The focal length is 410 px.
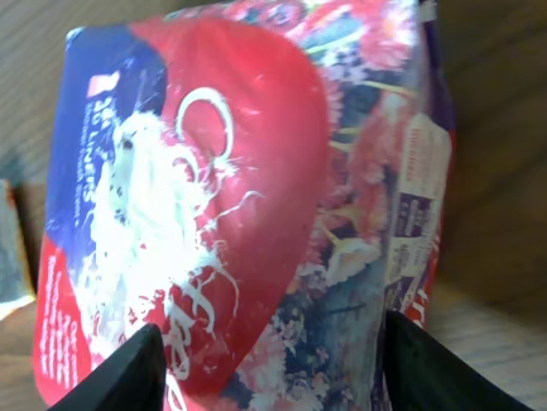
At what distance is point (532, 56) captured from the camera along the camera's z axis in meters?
0.12

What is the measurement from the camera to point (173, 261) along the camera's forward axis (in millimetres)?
89

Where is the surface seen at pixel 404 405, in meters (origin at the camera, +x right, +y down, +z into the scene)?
(0.026, 0.040, 0.082)

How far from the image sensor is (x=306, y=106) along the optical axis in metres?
0.08

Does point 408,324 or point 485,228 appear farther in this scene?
point 485,228

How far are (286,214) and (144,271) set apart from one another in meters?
0.04

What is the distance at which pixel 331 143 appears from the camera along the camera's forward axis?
7.6 centimetres

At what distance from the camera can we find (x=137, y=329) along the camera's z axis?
95mm

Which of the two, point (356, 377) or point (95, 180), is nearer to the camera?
point (356, 377)

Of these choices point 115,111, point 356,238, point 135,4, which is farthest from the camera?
point 135,4

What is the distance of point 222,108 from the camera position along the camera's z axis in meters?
0.09

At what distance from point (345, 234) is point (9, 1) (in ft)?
0.89

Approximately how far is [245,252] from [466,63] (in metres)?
0.09

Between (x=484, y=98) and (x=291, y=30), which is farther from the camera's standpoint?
(x=484, y=98)

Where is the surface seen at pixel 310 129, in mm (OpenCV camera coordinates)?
(7, -14, 78)

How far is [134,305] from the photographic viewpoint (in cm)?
9.6

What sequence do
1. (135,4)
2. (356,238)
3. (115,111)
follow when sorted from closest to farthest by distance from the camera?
1. (356,238)
2. (115,111)
3. (135,4)

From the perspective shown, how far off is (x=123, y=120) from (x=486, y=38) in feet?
0.35

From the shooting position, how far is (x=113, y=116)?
107 mm

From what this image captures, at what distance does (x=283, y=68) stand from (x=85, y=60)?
7.0 cm

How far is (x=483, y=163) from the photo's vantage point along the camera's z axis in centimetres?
12.1

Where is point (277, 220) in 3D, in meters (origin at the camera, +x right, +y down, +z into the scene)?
(0.001, 0.003, 0.079)

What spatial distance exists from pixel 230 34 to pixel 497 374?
4.55 inches
